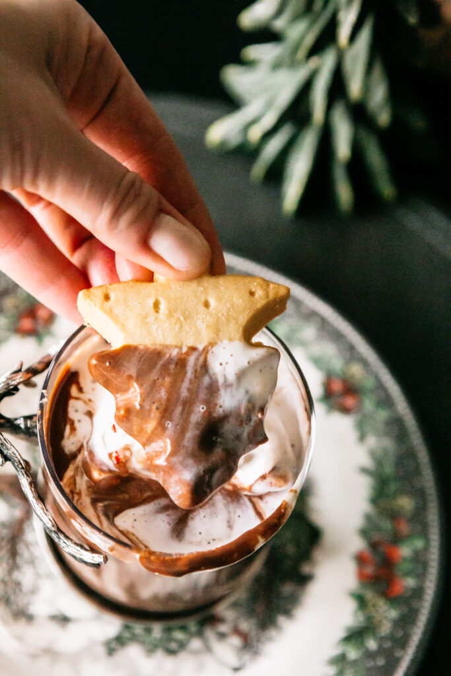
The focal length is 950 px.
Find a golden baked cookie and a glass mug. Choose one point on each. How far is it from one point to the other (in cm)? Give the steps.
Golden baked cookie: pixel (183, 309), depth ≈ 25.8 cm
Glass mug: pixel (121, 556), depth ≈ 25.7 cm
Difference across the image ≈ 6.9 cm
Depth difference = 25.8 - 25.7 = 0.1 cm
Distance = √(difference across the image² + depth difference²) = √(6.9² + 0.1²) = 6.9 cm
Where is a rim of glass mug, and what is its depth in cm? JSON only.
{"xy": [114, 542], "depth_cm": 24.8}
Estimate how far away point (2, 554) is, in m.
0.303
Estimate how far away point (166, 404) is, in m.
0.250
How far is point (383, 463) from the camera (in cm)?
33.7
